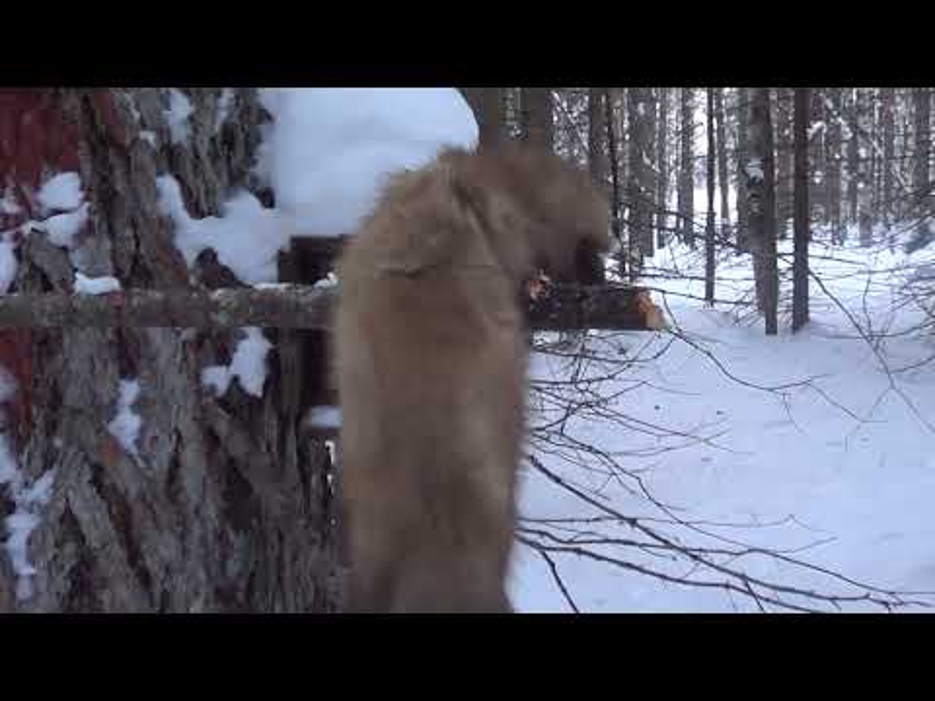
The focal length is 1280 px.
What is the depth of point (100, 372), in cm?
126.8
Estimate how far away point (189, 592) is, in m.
1.318
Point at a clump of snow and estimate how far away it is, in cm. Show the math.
Location: (353, 147)
Endpoints: (271, 180), (466, 104)
Apparent span = sqrt((466 - 271)^2 + (180 - 104)^2) = 209 px
Real span ≈ 21.2 cm
Depth = focal length * real span / apparent span = 1280 * 21.2 / 209 = 129.8 cm
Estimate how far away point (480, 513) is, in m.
0.864
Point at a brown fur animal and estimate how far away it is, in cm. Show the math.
Location: (445, 370)
Endpoints: (402, 608), (487, 152)
Apparent span = sqrt((487 - 402)^2 + (608 - 152)^2) = 464 px
Real span ≈ 31.3 cm
Depth = focal length * real span / apparent span = 1280 * 31.3 / 464 = 86.3 cm
